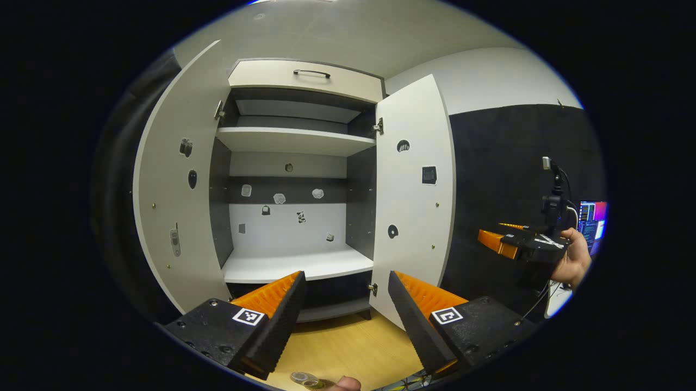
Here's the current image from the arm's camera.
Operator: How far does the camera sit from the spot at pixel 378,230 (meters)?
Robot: 0.467
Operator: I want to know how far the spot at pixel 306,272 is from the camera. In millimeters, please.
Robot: 431
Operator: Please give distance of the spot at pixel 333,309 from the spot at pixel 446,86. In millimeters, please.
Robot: 2426
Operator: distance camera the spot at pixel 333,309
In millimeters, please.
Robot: 471
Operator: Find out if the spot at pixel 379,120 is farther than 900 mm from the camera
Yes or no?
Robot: No
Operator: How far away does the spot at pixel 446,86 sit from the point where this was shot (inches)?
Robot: 54.2
